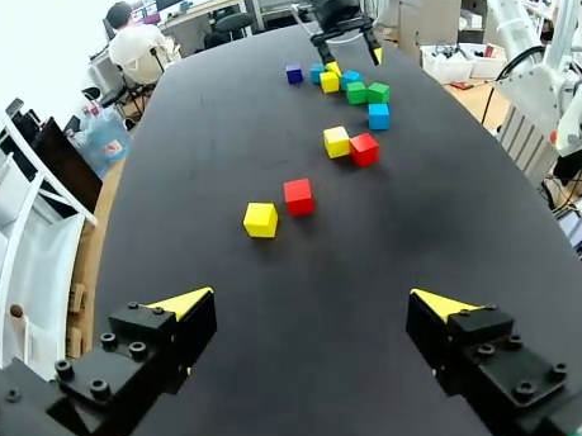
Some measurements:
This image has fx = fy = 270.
<question>Seen from behind a backlit sign showing this photo, does the yellow cube at x=263, y=216 appear to the right or left of the green cube at x=378, y=91?
A) right
B) left</question>
<answer>A</answer>
<question>After a quarter turn clockwise of the image, which of the green cube at x=378, y=91 or the yellow cube at x=263, y=216 lies closer to the left edge?
A) the yellow cube
B) the green cube</question>
<answer>A</answer>
<question>Treating the picture as a map oriented with north at the top, which is further south: the green cube at x=378, y=91 or the red cube at x=299, y=199?
A) the green cube
B) the red cube</question>
<answer>B</answer>
<question>If image x increased to the left instead, would the x of the green cube at x=378, y=91 minus the x of the yellow cube at x=263, y=216 be positive or negative?
A) positive
B) negative</question>
<answer>B</answer>
